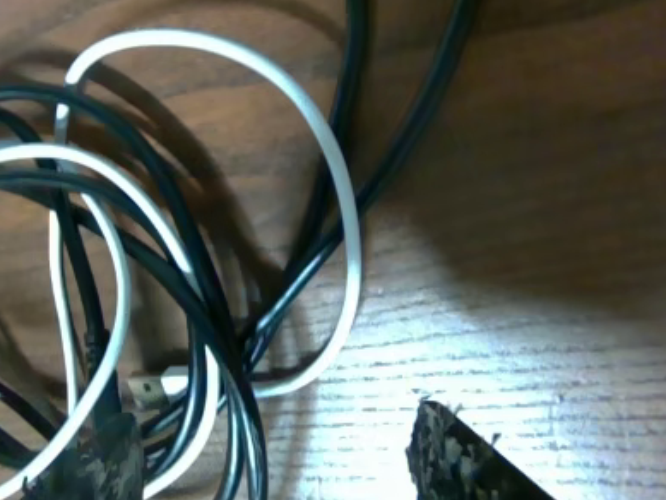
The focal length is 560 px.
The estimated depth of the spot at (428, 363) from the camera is 13 centimeters.
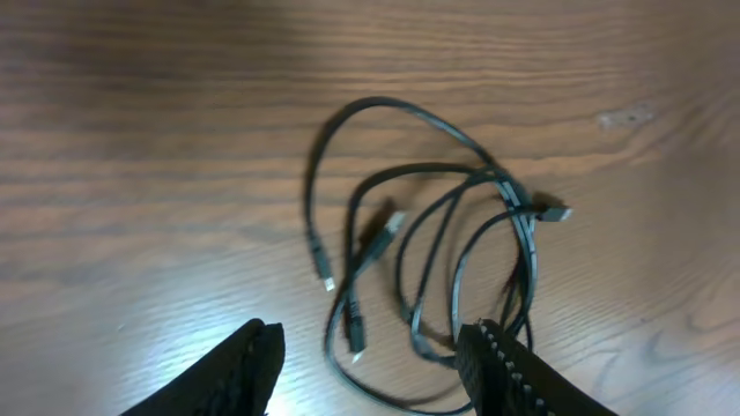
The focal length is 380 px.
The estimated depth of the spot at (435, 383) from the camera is 27 centimeters.
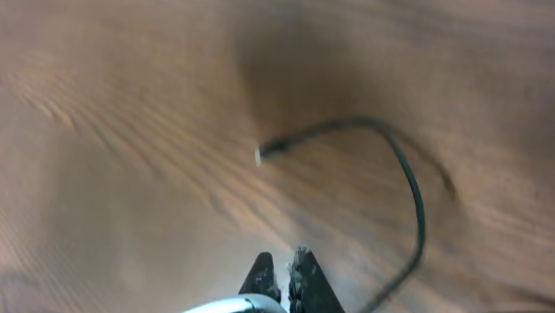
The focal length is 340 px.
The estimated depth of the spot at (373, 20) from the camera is 28 centimeters.
